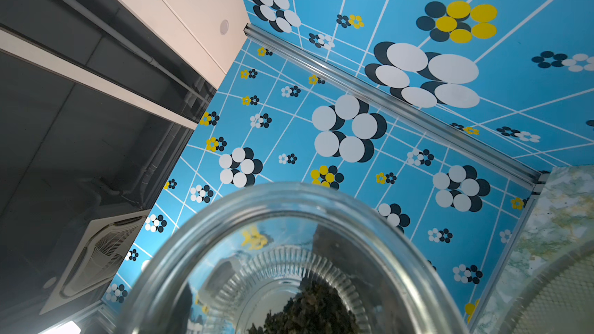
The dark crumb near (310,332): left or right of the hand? Right.
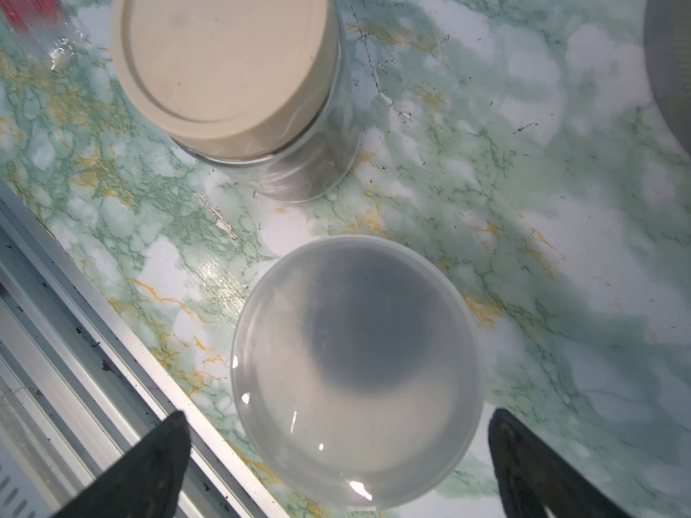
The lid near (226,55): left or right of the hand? Left.
